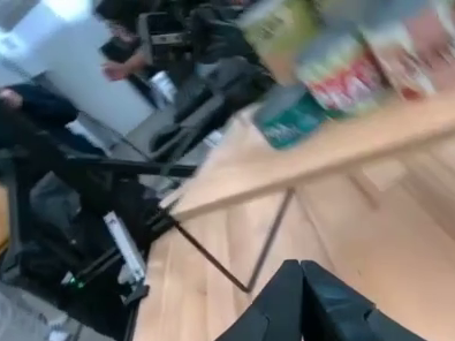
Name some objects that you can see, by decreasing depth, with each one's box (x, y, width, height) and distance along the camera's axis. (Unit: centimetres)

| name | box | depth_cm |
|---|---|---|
| black metal bracket | [150, 190, 143, 104] | 79.6 |
| red and white can | [297, 25, 89, 93] | 28.1 |

